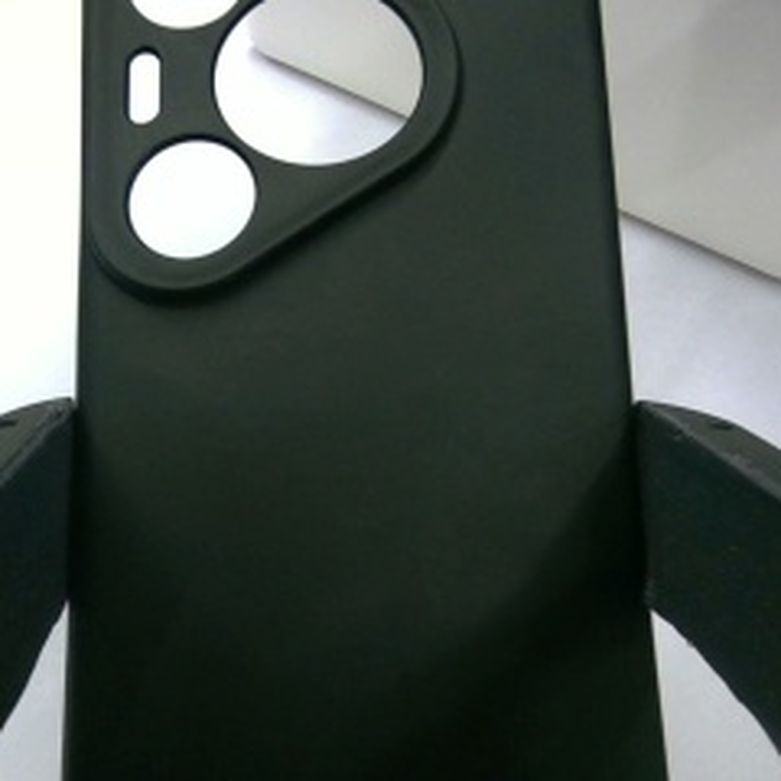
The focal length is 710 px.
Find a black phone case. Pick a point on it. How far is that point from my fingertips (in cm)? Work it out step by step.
Where the fingertips would meet: pixel (353, 437), depth ≈ 11.4 cm
Black phone case: pixel (356, 613), depth ≈ 8.5 cm
Forward = object depth - fingertip depth = 8.5 - 11.4 = -2.9 cm
Right of the fingertips ≈ -0.2 cm
Down from the fingertips ≈ 1.9 cm
Distance = sqrt(forward^2 + right^2 + down^2) = sqrt((-2.9)^2 + (-0.2)^2 + 1.9^2) = 3.5 cm
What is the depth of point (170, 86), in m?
0.09
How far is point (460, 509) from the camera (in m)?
0.09
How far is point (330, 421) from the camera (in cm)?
8.7
